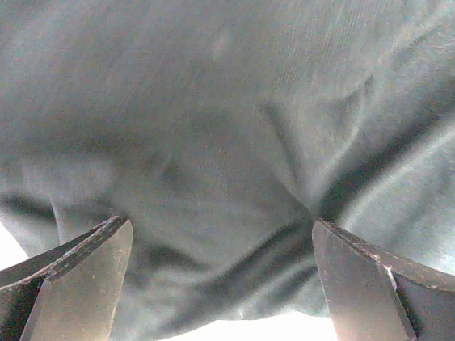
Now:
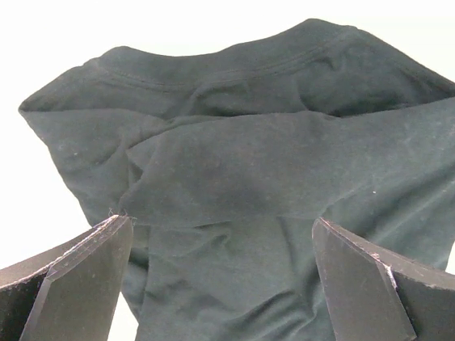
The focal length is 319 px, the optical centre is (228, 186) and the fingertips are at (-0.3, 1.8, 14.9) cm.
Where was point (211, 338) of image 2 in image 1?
[178, 309]
